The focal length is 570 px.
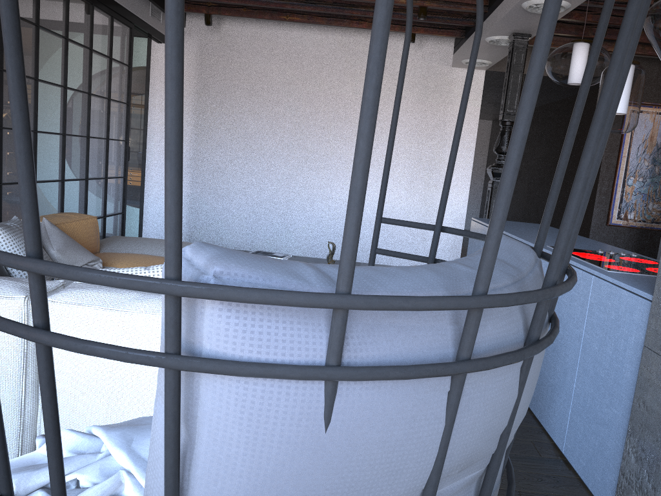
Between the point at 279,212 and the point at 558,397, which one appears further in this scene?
the point at 279,212

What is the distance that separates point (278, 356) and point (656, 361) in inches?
71.7

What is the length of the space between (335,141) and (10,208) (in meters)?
3.81

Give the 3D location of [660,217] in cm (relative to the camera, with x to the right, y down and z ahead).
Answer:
(393, -40, 682)

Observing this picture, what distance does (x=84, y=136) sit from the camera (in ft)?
16.4

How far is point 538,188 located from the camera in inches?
353

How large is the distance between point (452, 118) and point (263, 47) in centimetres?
238

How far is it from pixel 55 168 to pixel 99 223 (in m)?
1.01

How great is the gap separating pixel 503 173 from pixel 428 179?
660cm

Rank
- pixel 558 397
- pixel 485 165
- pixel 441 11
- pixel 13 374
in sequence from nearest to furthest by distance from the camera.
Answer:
pixel 13 374 → pixel 558 397 → pixel 441 11 → pixel 485 165

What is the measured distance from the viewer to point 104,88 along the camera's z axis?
5325 mm

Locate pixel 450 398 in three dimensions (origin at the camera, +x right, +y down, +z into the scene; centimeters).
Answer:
(10, 12, 48)

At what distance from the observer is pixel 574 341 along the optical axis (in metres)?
2.53

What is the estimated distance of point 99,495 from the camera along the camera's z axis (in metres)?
0.68

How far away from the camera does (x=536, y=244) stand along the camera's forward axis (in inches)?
30.4

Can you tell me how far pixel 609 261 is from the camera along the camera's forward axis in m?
2.72

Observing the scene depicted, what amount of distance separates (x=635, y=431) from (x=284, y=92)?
570 centimetres

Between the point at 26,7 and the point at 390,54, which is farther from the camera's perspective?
the point at 390,54

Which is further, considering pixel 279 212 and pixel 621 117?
pixel 279 212

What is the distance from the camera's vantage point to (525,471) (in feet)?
7.78

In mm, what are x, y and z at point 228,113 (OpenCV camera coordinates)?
(-1220, -1652, 6872)

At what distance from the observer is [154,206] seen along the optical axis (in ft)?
23.2

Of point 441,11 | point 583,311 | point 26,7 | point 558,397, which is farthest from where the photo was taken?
point 441,11
